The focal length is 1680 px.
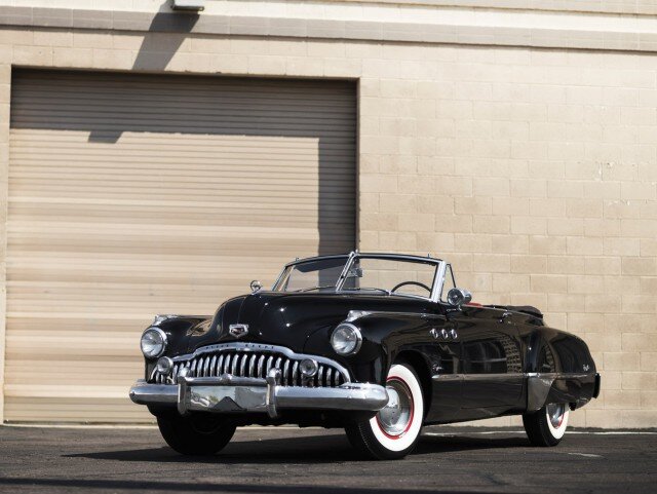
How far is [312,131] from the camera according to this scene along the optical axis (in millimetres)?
18979

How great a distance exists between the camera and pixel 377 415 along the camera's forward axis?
1040 centimetres

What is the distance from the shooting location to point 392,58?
743 inches

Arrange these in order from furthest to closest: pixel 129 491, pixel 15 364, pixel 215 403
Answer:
pixel 15 364 > pixel 215 403 > pixel 129 491

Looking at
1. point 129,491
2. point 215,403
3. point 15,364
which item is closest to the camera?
point 129,491

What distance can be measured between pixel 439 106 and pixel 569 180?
1.69 meters

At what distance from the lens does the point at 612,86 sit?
19.1m

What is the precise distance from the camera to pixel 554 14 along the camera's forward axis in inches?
756

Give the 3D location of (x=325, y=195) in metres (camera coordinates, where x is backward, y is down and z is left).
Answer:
(-18.91, -0.58, 0.03)

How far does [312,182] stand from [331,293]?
287 inches

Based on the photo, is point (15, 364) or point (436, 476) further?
point (15, 364)

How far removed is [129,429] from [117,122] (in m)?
3.60

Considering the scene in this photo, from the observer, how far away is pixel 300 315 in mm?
10577

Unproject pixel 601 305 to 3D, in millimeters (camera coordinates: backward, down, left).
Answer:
(-18829, 658, -3064)

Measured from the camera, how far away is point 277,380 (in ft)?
33.3

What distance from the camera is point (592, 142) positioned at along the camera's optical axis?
62.4ft

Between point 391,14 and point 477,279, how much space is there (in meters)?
3.15

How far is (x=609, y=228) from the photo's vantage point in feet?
62.1

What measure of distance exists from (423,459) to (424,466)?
2.67 ft

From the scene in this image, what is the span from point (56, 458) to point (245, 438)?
408 centimetres

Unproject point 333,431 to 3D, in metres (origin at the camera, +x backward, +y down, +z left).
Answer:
(-16.01, 1.77, -0.04)

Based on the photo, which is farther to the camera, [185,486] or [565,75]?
[565,75]

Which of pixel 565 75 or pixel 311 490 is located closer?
pixel 311 490
